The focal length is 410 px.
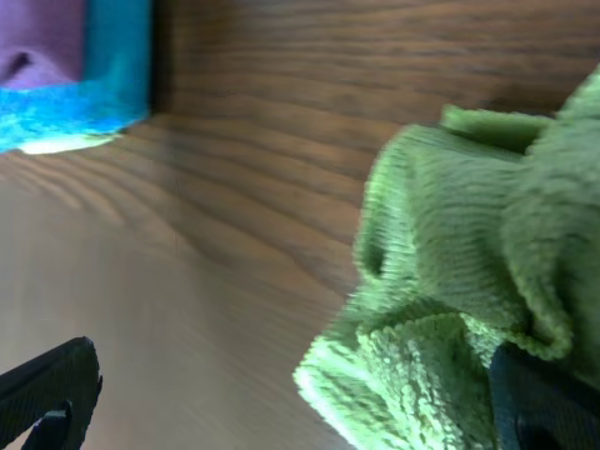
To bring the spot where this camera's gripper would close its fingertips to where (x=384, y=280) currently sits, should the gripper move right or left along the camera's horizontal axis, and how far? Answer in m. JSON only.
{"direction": "right", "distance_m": 0.027}

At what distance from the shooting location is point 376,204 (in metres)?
0.119

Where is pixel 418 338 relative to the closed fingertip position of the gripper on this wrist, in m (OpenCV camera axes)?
(0.032, -0.006, 0.006)

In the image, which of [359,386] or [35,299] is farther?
[35,299]

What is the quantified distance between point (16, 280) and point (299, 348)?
0.317 metres

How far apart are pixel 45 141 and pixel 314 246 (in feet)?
0.663

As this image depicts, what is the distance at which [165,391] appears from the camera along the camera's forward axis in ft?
0.713

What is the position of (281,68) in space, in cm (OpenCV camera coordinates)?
(-0.8, -6.8, 17.6)

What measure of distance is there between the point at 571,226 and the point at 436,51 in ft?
0.261

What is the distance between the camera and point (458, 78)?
0.131 meters

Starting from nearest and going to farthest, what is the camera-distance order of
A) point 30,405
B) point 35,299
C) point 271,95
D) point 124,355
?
point 30,405 → point 271,95 → point 124,355 → point 35,299

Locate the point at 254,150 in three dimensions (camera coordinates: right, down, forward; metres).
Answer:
(-0.021, -0.034, 0.184)

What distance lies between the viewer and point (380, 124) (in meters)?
0.146

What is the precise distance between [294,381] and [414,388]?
7.7cm

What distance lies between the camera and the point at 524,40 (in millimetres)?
119

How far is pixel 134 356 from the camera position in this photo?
0.775ft

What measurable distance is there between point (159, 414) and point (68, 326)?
12.1cm

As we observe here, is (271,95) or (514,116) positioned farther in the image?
(271,95)

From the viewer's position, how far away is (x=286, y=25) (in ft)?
0.576

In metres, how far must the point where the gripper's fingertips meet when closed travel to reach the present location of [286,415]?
0.084

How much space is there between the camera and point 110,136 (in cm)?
25.8

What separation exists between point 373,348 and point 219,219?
4.51 inches

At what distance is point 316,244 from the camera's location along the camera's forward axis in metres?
0.161

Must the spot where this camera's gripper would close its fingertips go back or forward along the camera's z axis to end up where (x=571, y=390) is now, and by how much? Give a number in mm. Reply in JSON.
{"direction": "back", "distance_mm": 24}

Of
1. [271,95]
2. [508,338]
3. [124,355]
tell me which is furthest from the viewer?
[124,355]

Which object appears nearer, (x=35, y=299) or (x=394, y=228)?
(x=394, y=228)

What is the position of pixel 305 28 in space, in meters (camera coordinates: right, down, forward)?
(0.002, -0.083, 0.169)
